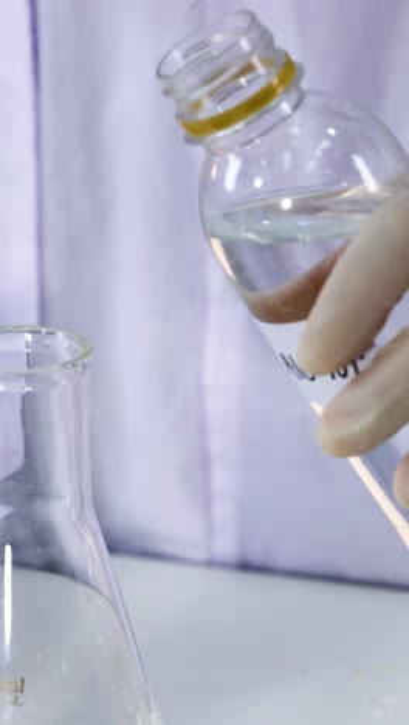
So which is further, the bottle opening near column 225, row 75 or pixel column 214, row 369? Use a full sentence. In terms of distance to the camera, between the bottle opening near column 225, row 75 and pixel column 214, row 369 the larger belongs to pixel column 214, row 369.
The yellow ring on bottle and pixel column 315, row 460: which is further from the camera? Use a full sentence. Of the yellow ring on bottle and pixel column 315, row 460, the one with the larger depth is pixel column 315, row 460.
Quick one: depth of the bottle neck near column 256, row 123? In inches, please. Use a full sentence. From where the picture was taken, the bottle neck near column 256, row 123 is about 19 inches away.
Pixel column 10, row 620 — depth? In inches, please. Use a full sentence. The estimated depth of pixel column 10, row 620 from the camera is 20 inches.
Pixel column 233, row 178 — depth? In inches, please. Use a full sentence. The z-distance from the camera to pixel column 233, row 178 is 19 inches.
